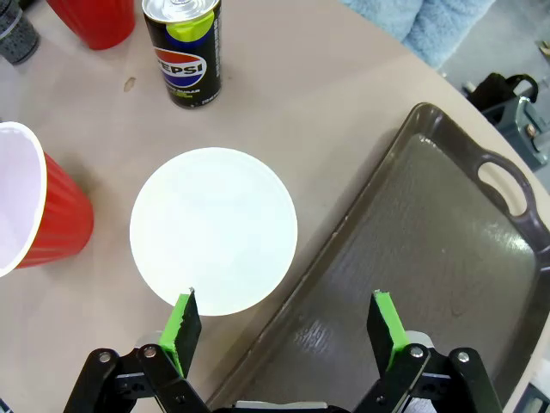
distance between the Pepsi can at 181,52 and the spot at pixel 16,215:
15 cm.
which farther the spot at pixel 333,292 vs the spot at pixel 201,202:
The spot at pixel 333,292.
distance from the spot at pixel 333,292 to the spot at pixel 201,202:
13 cm.
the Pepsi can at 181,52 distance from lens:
18 cm.
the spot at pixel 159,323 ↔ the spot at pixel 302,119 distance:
21 cm.
